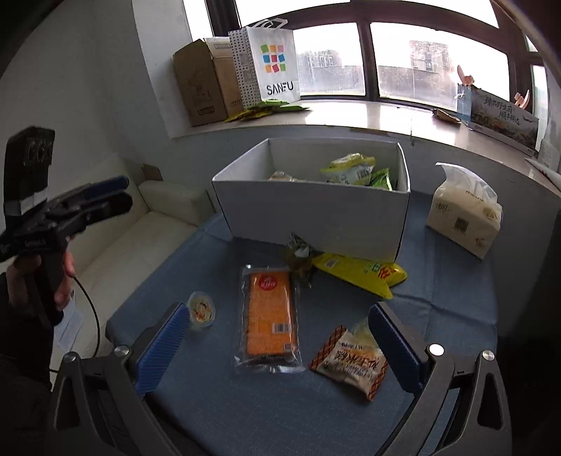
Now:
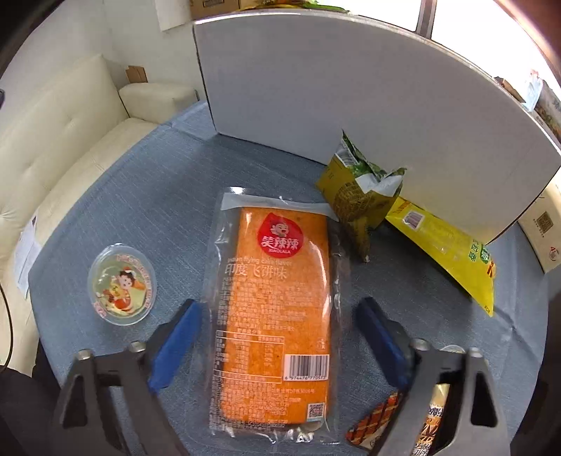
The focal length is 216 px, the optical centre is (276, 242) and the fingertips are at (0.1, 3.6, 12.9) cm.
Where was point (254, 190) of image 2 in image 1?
[256, 265]
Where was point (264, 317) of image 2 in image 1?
[263, 311]
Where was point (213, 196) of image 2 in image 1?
[237, 270]
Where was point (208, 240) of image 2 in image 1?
[238, 288]
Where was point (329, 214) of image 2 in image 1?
[290, 270]
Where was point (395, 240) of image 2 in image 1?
[326, 275]
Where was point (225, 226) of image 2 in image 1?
[244, 281]
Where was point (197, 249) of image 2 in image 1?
[233, 293]
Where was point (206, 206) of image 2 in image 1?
[235, 275]
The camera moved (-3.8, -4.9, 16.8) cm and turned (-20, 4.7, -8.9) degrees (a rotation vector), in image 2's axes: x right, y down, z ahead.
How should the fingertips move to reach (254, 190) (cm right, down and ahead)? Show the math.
Match in image 1: (256, 265)
Lens distortion: small
With the camera's turn undone = (256, 265) rotated by (20, -4.7, 8.9) degrees = (240, 184)
Parallax in x = 240 − 254 = -14 px
Pixels from centre = 240 − 276 = -36 px
Depth = (focal length × move right − pixels from centre × move ahead) / parallax = (216 × (-3.8) − (-36) × 16.8) / (-14) = (-820.8 − (-604.8)) / (-14) = -216 / (-14) = 15.4 cm
Right of the camera = (x − centre x) × depth / focal length = (254 − 276) × 15.4 / 216 = -1.6 cm
Down from the camera = (y − centre y) × depth / focal length = (190 − 242) × 15.4 / 216 = -3.7 cm
From the fingertips = (right, down, depth) − fingertips = (-1.6, -3.7, 15.4) − (0.1, 3.6, 12.9) = (-1.7, -7.3, 2.5) cm
Between the fingers? no
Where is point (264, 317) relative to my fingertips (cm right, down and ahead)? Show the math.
Match in image 1: (263, 311)
Lens distortion: small
With the camera's turn undone = (263, 311) rotated by (20, -4.7, 8.9) degrees = (242, 230)
Parallax in y = 230 − 317 = -87 px
Pixels from centre = 230 − 242 = -12 px
Depth = (focal length × move down − pixels from centre × move ahead) / parallax = (216 × (-4.9) − (-12) × 16.8) / (-87) = (-1058.4 − (-201.6)) / (-87) = -856.8 / (-87) = 9.8 cm
Right of the camera ≈ -0.6 cm
Down from the camera ≈ 3.6 cm
From the fingertips = (right, down, depth) − fingertips = (-0.6, 3.6, 9.8) − (0.1, 3.6, 12.9) = (-0.7, 0.0, -3.1) cm
Between the fingers? maybe
